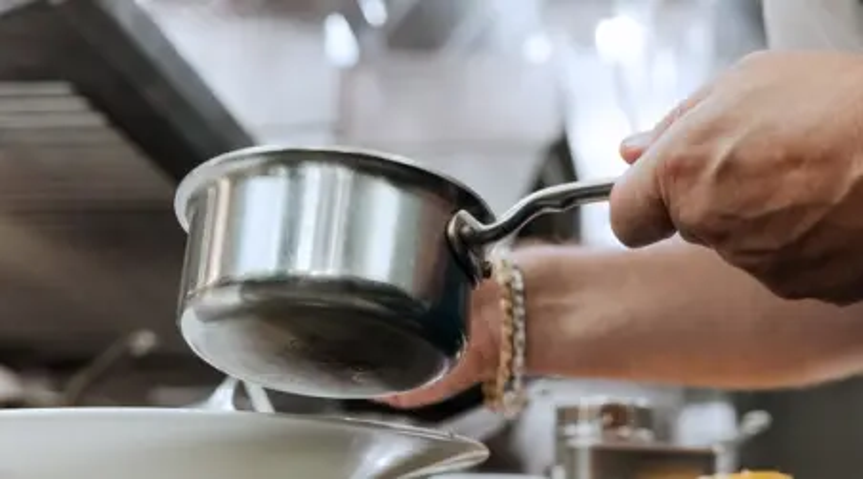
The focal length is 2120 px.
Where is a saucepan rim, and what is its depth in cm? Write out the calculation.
Location: (338, 153)
Opposite edges: (189, 172), (491, 210)
Apparent span = sqrt((491 - 189)**2 + (210 - 172)**2) = 304 px
Actual span ~ 14.4 cm
Distance from the camera = focal length * actual span / apparent span = 2120 * 14.4 / 304 = 100.4 cm
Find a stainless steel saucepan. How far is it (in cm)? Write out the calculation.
Location: (336, 266)
Opposite edges: (184, 281), (608, 193)
Apparent span = sqrt((608 - 184)**2 + (281 - 193)**2) = 433 px
Actual span ~ 20.0 cm
Distance from the camera = focal length * actual span / apparent span = 2120 * 20.0 / 433 = 97.9 cm
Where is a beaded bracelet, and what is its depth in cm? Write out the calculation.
Location: (510, 342)
Opposite edges: (508, 416), (510, 262)
Apparent span = sqrt((510 - 508)**2 + (416 - 262)**2) = 154 px
Actual span ~ 9.6 cm
Distance from the camera = focal length * actual span / apparent span = 2120 * 9.6 / 154 = 132.2 cm
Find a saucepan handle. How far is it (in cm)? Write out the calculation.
Location: (524, 214)
Opposite edges: (453, 241), (613, 180)
Apparent span = sqrt((613 - 453)**2 + (241 - 180)**2) = 171 px
Actual span ~ 7.9 cm
Distance from the camera = focal length * actual span / apparent span = 2120 * 7.9 / 171 = 97.9 cm
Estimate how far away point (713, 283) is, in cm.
137.7
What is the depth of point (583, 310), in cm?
138.7
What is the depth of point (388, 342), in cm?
98.1
